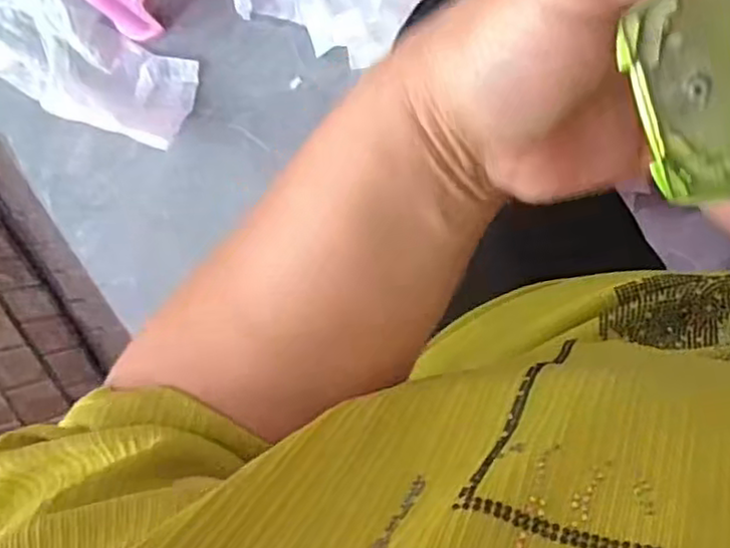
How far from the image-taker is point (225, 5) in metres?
1.04

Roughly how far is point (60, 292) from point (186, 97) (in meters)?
0.53

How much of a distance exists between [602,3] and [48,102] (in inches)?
43.48

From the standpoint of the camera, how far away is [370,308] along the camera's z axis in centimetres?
23.6

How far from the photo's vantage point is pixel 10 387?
1.685 feet

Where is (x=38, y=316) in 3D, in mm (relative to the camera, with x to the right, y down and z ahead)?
(-249, 34, 580)

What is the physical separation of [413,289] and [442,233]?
0.02 meters

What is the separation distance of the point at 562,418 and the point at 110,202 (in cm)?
102.6

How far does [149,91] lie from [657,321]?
0.92m

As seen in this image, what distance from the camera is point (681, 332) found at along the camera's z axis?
0.32 meters

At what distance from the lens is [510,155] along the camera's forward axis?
19.9 centimetres

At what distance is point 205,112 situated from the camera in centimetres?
107.6

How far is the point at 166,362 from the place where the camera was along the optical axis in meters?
0.25

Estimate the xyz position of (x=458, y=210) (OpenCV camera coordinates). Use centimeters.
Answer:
(3.0, -2.0, 21.5)

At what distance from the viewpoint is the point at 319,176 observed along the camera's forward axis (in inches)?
8.71

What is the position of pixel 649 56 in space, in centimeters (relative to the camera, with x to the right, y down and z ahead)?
(7.1, -5.4, 16.6)

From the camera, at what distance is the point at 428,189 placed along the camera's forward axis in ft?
0.69

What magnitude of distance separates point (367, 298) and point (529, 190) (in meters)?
0.07
